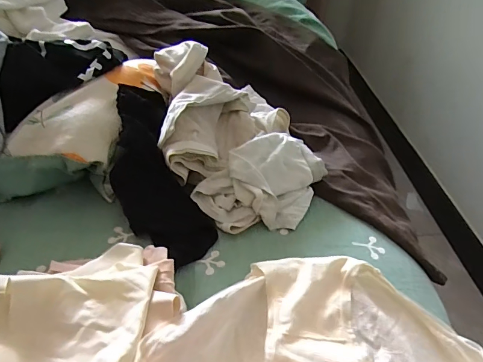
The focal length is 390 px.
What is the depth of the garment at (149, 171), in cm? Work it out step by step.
Opposite edges: (119, 87), (192, 262)
Physical size ≈ 23.1 cm
Apparent size = √((192 - 119)² + (262 - 87)²) = 190 px
Distance from the camera = focal length · physical size / apparent size = 390 · 23.1 / 190 = 47.4 cm
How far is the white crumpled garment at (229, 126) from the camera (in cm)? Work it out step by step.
Opposite edges: (159, 50), (294, 230)
Physical size ≈ 29.2 cm
Apparent size = √((294 - 159)² + (230 - 50)²) = 225 px
Distance from the camera = focal length · physical size / apparent size = 390 · 29.2 / 225 = 50.6 cm
